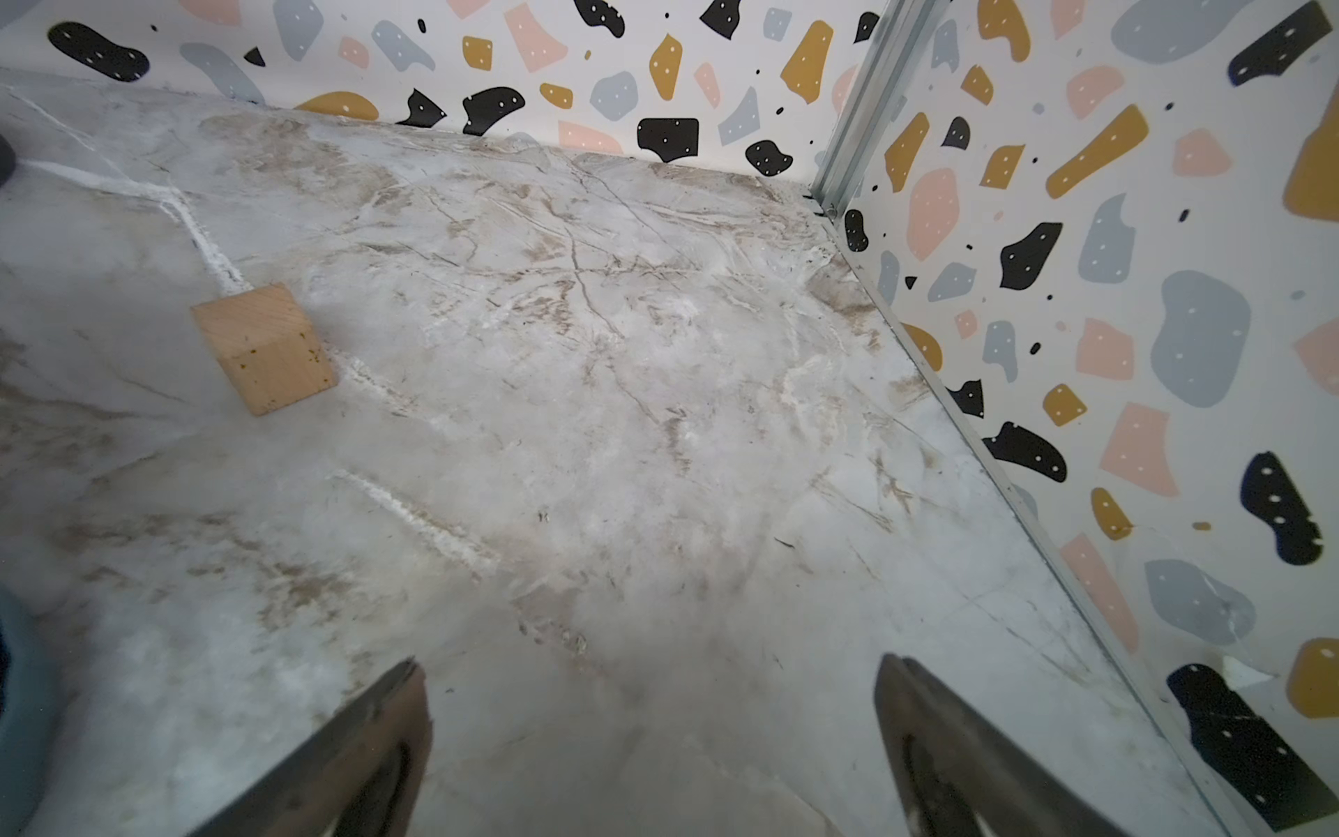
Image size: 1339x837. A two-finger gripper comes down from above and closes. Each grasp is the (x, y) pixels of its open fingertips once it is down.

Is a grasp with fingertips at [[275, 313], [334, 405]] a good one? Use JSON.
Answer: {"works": true}

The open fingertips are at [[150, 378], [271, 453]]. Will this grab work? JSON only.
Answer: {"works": false, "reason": "slips"}

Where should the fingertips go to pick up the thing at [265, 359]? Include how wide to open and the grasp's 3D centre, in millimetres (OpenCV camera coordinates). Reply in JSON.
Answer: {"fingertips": [[195, 395], [347, 341]], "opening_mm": 52, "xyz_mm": [-151, -18, 185]}

